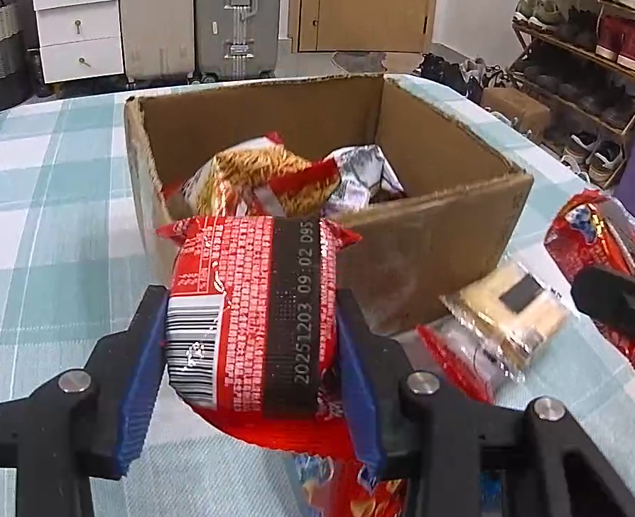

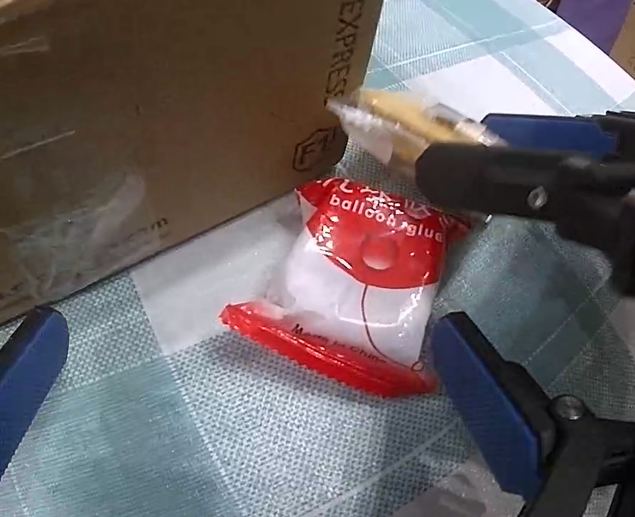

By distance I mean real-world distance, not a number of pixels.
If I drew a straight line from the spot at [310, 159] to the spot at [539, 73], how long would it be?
Roughly 19.5 cm.

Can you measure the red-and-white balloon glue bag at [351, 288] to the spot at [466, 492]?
Roughly 7.8 cm.

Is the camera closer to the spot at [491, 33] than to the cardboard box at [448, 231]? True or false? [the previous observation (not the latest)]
False.

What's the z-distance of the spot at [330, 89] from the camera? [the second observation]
Roughly 12.4 cm.

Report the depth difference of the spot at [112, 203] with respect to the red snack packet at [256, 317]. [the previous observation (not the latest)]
Roughly 26.9 cm.

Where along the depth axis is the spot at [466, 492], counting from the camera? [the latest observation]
Roughly 12.0 cm.

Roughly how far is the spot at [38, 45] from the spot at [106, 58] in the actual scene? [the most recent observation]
Roughly 1.5 cm.

